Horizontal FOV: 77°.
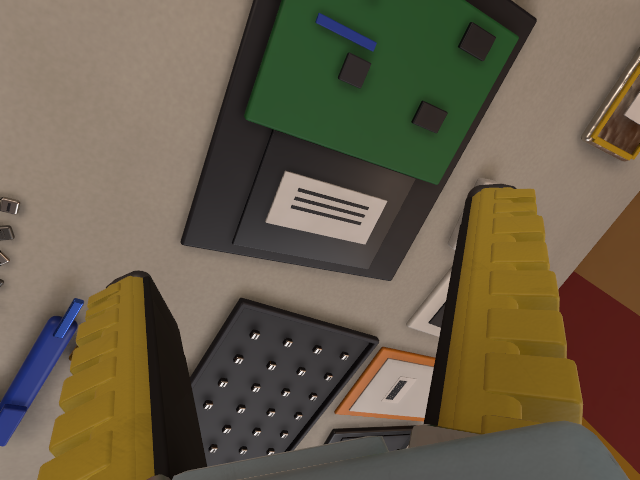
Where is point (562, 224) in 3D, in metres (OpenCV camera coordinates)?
(0.372, -0.024, 0.616)

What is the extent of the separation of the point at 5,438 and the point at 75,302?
0.20 metres

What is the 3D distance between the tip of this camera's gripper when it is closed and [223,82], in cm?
27.3

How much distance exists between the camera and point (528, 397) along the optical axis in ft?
0.20

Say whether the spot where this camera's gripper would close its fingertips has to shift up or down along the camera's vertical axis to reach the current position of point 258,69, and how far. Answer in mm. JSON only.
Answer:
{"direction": "up", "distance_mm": 158}

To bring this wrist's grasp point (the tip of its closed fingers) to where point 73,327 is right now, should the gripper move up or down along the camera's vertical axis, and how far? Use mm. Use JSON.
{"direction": "down", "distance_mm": 81}

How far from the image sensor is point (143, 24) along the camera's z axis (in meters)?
0.31

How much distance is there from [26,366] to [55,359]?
0.03m

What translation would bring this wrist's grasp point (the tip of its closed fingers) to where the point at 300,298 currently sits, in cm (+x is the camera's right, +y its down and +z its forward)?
(-2.2, 6.6, 37.4)

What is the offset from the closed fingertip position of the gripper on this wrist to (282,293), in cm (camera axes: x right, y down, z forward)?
(-4.4, 5.8, 36.0)

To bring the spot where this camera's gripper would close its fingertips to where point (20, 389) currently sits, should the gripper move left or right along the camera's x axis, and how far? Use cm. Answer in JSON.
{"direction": "left", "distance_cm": 31.6}

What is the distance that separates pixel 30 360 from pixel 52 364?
0.02 meters

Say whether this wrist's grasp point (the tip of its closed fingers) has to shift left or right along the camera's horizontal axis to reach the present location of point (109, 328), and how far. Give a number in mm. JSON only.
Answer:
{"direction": "left", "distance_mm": 54}

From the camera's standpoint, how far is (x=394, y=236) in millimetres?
503

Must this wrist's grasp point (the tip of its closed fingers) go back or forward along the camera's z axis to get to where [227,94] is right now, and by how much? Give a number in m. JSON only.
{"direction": "forward", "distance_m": 0.214}

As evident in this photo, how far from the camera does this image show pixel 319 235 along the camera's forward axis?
458 mm

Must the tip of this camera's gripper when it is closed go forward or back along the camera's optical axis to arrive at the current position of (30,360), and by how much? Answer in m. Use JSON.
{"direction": "forward", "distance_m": 0.275}

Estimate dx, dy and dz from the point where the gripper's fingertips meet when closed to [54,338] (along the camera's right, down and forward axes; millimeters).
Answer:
(-268, 92, 270)

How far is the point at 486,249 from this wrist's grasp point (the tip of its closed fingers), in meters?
0.06

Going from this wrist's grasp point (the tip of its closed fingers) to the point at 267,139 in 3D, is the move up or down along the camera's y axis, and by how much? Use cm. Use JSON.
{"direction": "up", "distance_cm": 10.5}
